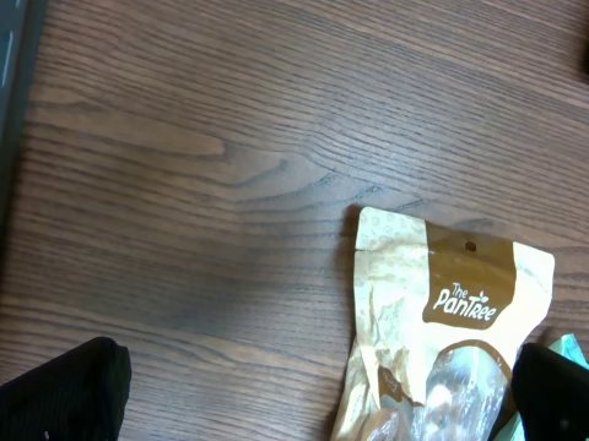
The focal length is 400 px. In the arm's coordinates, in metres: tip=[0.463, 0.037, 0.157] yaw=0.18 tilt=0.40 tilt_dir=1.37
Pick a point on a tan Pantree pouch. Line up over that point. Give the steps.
Tan Pantree pouch: pixel (454, 287)
Where the gripper would land: (275, 252)
Error right in the image ≈ 0.103 m
Error up in the image ≈ -0.017 m
Image right, in the arm's axes = (cos(yaw), sin(yaw)) = (cos(0.18), sin(0.18)) = (0.984, 0.179)
Image up, in the arm's axes = (-sin(yaw), cos(yaw)) = (-0.179, 0.984)
Move = error right · image right + error up · image up = 0.103 · (0.984, 0.179) + (-0.017) · (-0.179, 0.984) = (0.104, 0.002) m
Goal = tip + move = (0.463, 0.037) + (0.104, 0.002) = (0.567, 0.039) m
Length of the move = √(0.104² + 0.002²) = 0.104 m
Lined up already (within 0.02 m)? 0.104 ≥ 0.02, so no
